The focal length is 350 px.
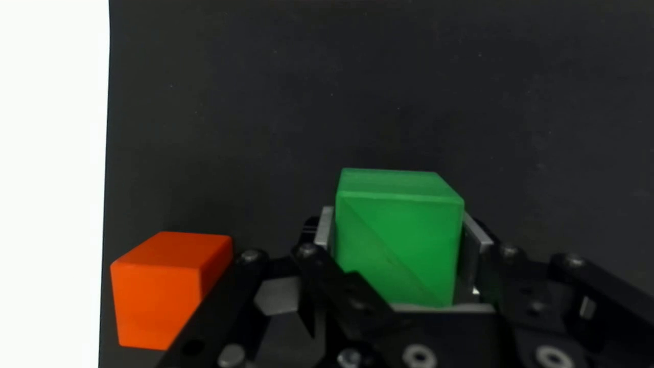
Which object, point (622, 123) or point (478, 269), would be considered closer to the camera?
point (478, 269)

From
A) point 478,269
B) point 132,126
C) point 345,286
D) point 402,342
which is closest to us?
point 402,342

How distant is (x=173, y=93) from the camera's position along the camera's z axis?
211mm

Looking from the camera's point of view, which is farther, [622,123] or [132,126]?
[132,126]

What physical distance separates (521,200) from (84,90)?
273 mm

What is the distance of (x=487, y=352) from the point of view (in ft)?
0.260

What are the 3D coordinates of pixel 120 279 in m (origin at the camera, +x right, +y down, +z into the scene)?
(-0.105, 0.050, 0.182)

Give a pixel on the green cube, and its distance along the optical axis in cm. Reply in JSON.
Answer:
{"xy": [398, 255], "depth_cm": 14.3}

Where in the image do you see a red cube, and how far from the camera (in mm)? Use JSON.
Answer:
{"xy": [158, 297], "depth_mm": 182}

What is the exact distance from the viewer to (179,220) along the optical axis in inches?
9.03

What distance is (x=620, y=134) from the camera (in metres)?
0.189

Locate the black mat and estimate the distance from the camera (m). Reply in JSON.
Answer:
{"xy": [255, 76], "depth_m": 0.204}

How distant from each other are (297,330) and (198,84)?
17.0 cm

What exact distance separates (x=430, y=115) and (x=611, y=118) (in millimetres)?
95

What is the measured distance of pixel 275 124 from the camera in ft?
0.685

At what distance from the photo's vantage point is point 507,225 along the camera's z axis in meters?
0.207

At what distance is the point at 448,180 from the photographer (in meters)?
0.205

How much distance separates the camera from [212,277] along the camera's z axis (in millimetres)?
194

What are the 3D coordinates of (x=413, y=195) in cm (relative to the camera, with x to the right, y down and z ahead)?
(3.6, 0.5, 13.8)

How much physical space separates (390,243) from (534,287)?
56 mm
